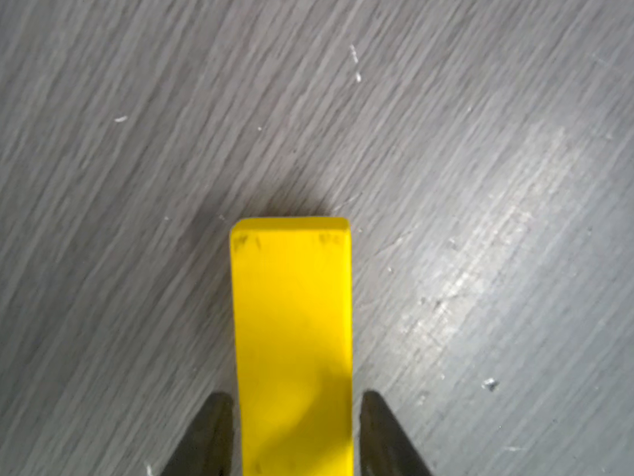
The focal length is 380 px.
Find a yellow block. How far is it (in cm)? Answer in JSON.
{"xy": [275, 409], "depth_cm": 8.9}
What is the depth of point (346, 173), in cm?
10.5
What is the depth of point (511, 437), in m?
0.12
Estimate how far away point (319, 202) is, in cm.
10.6
